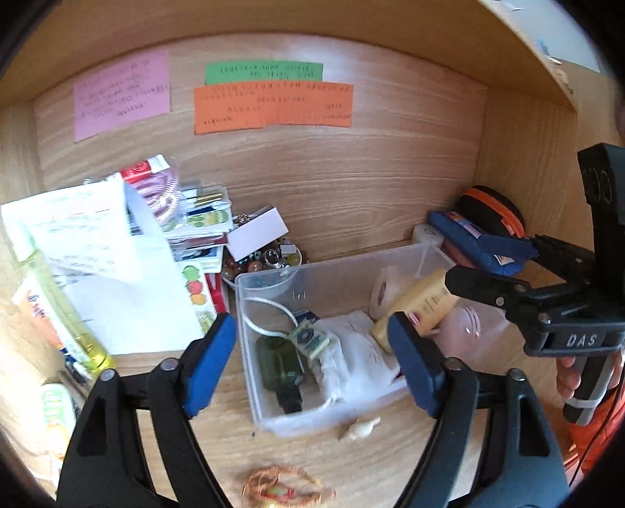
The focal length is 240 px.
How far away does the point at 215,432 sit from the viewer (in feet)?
0.540

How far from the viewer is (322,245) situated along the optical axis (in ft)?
1.286

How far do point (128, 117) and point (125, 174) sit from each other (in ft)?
0.298

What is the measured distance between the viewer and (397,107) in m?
0.298

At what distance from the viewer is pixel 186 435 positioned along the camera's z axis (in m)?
0.042

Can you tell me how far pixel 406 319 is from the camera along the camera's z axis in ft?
0.333

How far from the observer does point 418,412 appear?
0.604 ft

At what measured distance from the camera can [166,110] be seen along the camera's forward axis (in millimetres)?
205

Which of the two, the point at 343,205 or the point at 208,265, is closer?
the point at 208,265

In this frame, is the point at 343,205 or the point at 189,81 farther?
the point at 343,205

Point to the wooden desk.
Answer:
(391, 461)

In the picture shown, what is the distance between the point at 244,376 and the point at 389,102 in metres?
0.404

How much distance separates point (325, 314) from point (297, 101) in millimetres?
270

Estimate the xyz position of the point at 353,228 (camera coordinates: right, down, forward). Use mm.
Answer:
(68, -42, 395)

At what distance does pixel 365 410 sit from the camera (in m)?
0.189

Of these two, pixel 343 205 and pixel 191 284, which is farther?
pixel 343 205

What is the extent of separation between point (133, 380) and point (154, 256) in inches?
5.52

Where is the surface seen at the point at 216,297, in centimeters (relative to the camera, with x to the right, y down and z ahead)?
(-10.4, 4.8, 24.6)
